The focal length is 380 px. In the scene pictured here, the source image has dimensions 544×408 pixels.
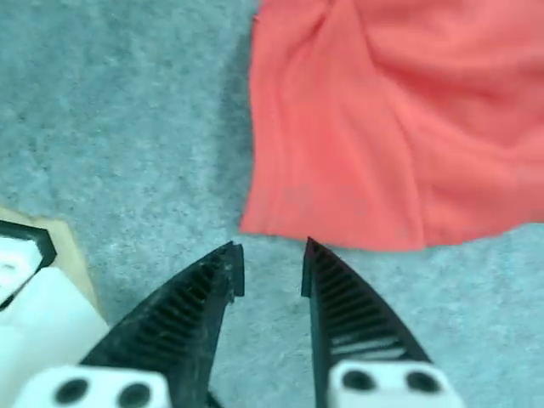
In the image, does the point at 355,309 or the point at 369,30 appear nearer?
the point at 355,309

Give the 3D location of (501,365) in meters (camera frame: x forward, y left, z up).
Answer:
(0.274, -0.167, -0.117)

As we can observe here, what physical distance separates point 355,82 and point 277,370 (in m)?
0.163

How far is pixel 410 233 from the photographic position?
21.5 cm

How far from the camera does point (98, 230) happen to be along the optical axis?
17.7 centimetres

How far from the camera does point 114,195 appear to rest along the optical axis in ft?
0.575

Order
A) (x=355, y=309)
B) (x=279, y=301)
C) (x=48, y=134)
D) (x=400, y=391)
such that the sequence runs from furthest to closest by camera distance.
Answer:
(x=279, y=301) > (x=48, y=134) > (x=355, y=309) > (x=400, y=391)

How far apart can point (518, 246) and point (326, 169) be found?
0.497 ft

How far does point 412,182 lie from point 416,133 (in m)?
0.026

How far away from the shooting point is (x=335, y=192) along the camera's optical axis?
0.656 feet

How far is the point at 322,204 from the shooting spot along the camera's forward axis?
20.0cm

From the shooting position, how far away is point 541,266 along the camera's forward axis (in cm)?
26.2

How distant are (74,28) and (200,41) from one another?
5.0 cm

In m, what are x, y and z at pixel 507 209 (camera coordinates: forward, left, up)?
(0.225, -0.139, -0.006)

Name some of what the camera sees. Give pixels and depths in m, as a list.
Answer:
- red shirt (391, 118): 0.197 m

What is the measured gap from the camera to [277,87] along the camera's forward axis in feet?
0.602

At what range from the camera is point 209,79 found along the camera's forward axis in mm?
174

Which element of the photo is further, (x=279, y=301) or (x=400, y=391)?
(x=279, y=301)
